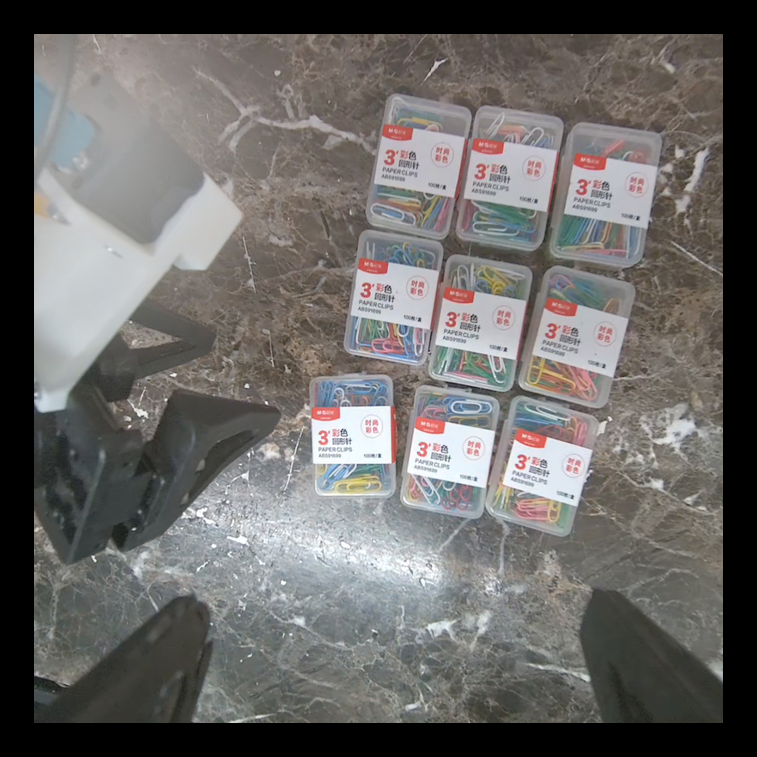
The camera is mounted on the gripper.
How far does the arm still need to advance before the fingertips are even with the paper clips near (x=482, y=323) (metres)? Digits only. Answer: 0.161
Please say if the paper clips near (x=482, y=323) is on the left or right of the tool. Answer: right
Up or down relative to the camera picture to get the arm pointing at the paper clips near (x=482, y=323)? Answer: up
